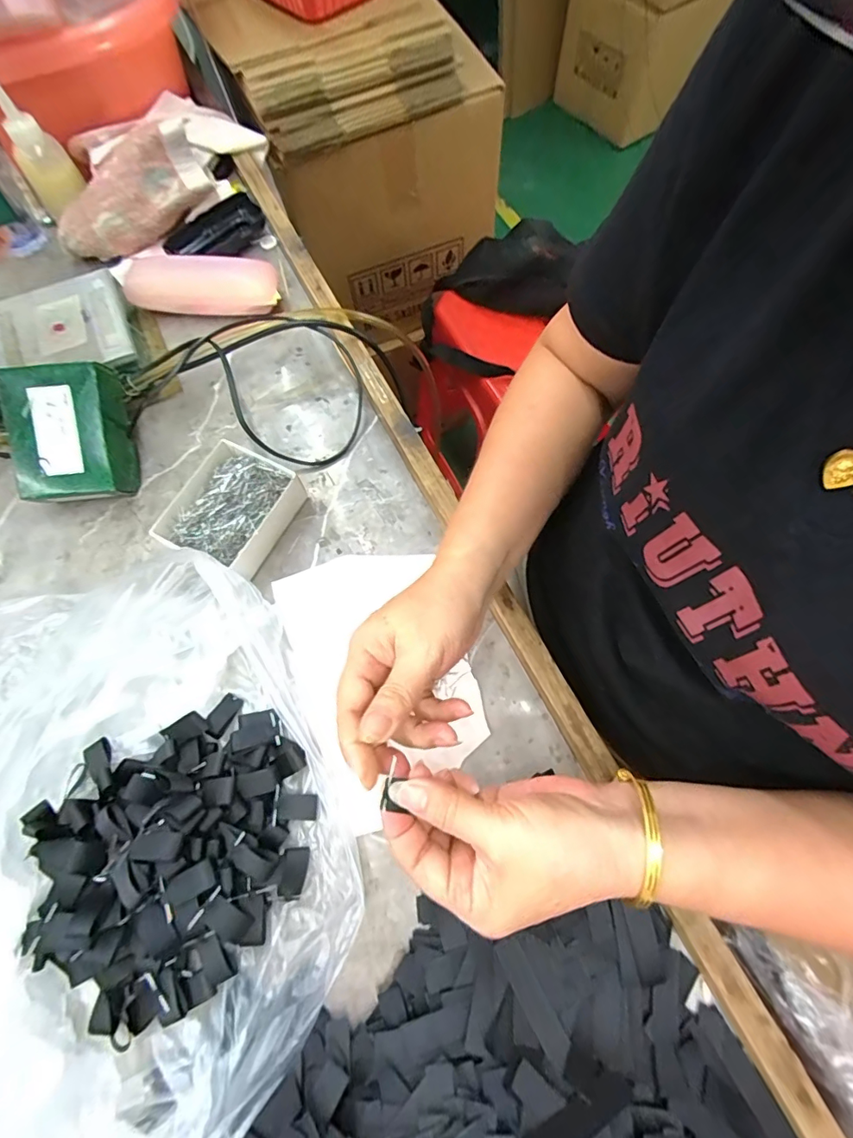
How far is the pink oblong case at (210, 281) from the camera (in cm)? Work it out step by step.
Edge pixels: (121, 283), (280, 292)
True size ≈ 16.2 cm
Size in the image = √((280 - 121)² + (292 - 283)²) = 159 px
Focal length ≈ 490 px
Depth = focal length × true size / size in the image = 490 × 16.2 / 159 = 49.9 cm
